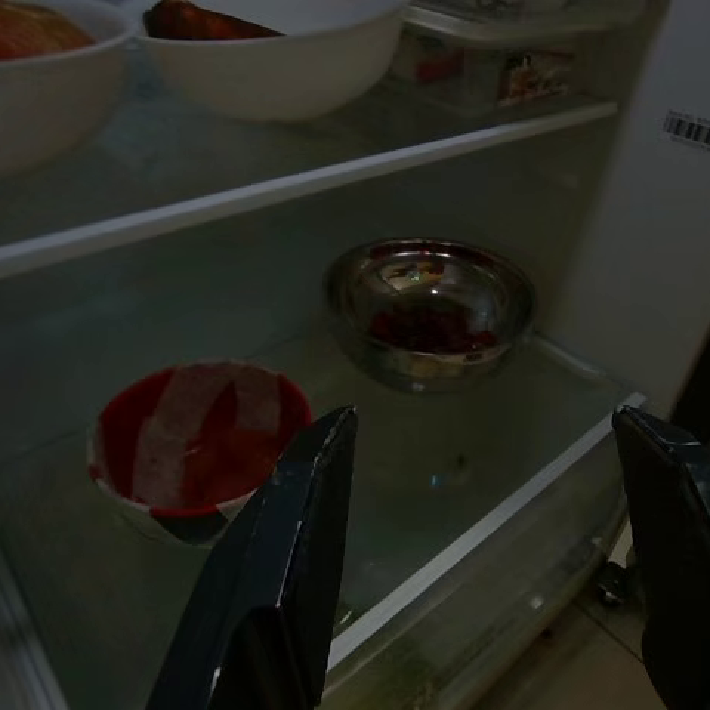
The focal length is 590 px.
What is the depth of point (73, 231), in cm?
23.7
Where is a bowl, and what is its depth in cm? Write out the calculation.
Pixel: (432, 317)
Endpoints: (332, 315), (533, 315)
Span in the image = 533 - 332 = 201 px
True span ≈ 17.6 cm
Depth = focal length × true span / span in the image = 590 × 17.6 / 201 = 51.7 cm
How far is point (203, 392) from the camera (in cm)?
42.3
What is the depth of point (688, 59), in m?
0.409
